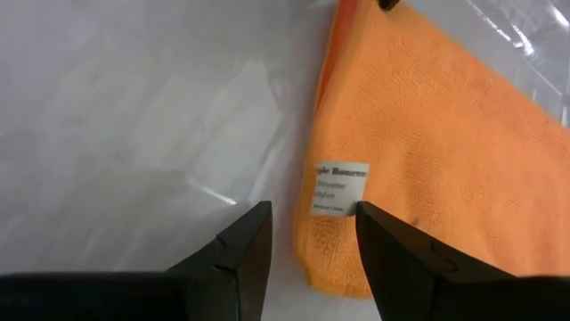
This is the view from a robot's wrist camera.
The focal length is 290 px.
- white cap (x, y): not in frame
